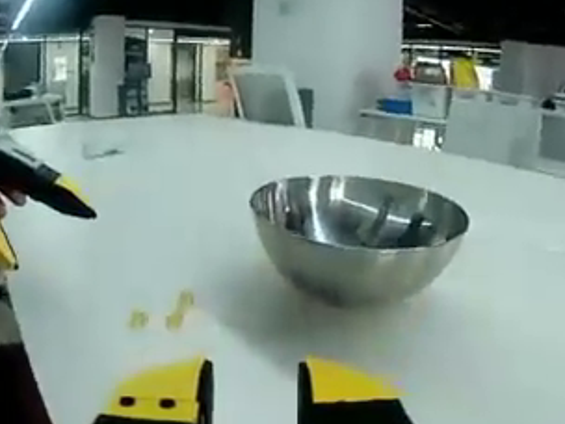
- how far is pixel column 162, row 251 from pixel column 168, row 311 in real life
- Somewhere around 12.7 cm.
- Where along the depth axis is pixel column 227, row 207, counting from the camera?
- Roughly 60.1 cm from the viewpoint.
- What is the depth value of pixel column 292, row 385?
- Roughly 24.9 cm.
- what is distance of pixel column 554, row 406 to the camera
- Approximately 20.5 cm.
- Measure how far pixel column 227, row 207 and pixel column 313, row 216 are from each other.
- Approximately 23.0 cm.
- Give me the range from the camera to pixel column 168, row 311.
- Depth: 32.3 cm.
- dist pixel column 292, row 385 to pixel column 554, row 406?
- approx 19.4 cm
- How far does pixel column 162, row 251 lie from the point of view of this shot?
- That's 43.7 cm.
